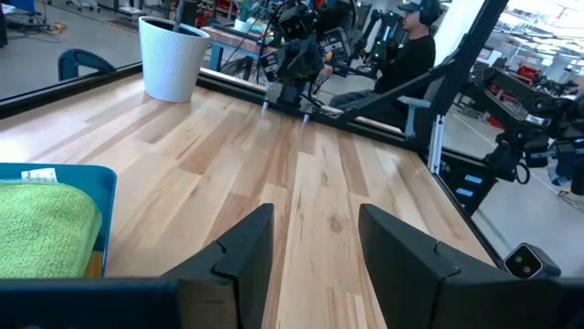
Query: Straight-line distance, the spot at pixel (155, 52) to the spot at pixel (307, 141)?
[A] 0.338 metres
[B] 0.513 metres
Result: A
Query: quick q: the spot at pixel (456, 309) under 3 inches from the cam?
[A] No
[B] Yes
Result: B
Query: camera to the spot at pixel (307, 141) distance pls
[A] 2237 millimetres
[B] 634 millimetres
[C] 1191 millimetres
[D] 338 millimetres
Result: B
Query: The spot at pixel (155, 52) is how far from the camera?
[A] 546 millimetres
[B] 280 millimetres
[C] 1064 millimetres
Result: A
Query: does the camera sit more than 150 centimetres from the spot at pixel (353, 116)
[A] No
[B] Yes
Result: A
